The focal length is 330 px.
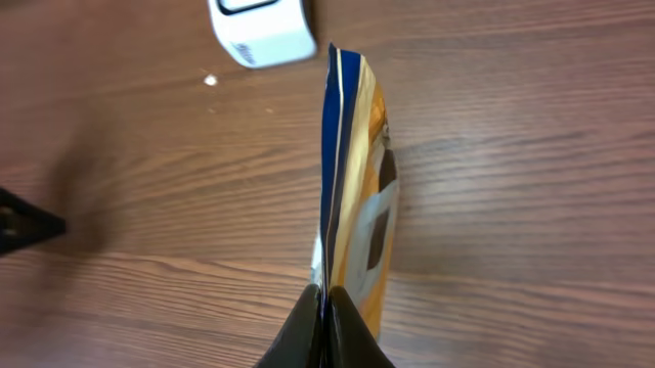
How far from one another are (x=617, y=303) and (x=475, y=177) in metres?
0.135

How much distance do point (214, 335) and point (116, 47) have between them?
39.0 cm

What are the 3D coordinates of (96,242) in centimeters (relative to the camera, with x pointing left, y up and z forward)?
(28.4, -7.5, 41.1)

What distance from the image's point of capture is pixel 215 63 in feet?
1.263

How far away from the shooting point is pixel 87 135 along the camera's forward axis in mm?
438

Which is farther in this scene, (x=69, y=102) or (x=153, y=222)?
(x=69, y=102)

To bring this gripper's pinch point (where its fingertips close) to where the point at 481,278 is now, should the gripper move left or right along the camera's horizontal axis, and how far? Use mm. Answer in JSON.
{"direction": "right", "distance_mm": 131}

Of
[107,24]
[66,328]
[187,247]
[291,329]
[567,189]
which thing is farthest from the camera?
[107,24]

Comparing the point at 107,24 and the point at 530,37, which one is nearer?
the point at 530,37

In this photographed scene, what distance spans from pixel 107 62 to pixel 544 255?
545 millimetres

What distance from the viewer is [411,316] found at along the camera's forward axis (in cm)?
28.9

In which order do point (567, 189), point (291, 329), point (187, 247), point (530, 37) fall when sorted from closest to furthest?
1. point (291, 329)
2. point (567, 189)
3. point (530, 37)
4. point (187, 247)

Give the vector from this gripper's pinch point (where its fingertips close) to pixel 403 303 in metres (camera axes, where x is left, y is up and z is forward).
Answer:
(-0.070, -0.072, 0.197)

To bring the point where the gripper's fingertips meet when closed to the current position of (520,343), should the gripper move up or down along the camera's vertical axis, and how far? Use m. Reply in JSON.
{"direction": "down", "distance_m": 0.094}

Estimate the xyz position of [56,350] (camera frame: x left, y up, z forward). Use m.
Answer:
(0.334, -0.210, 0.411)

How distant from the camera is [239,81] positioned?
0.372 meters

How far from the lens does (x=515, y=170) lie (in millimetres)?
276

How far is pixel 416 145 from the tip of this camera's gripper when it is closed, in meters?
0.236

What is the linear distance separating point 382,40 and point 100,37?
39.0 cm

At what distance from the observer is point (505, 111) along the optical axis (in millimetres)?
284

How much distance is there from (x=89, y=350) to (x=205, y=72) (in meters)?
0.361

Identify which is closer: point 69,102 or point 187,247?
point 187,247

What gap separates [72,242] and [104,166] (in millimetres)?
108

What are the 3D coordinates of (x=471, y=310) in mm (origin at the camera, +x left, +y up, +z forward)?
(-122, -107, 275)

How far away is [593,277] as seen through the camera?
9.91 inches

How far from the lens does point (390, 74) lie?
1.047 feet

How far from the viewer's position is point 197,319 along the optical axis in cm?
35.4
